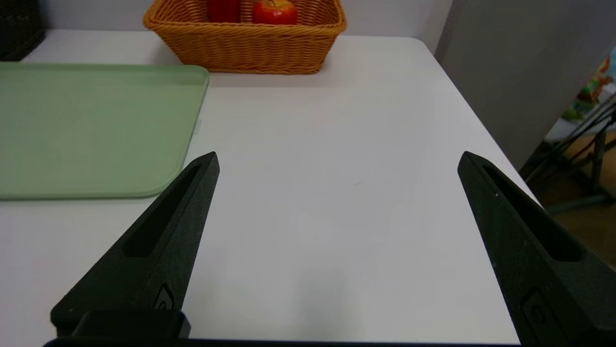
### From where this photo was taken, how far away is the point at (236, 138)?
0.392 metres

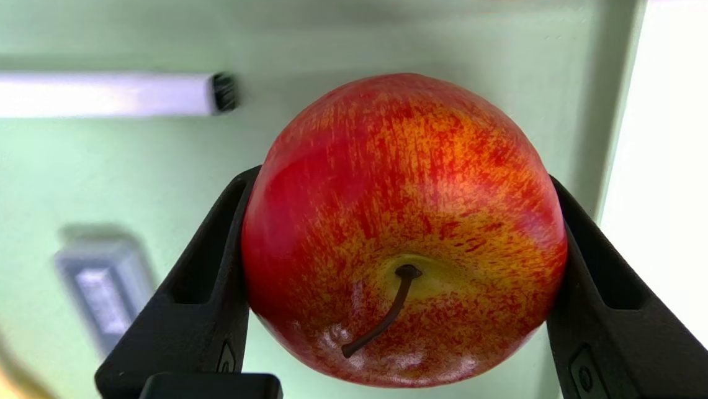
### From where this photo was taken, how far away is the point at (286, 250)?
0.077 metres

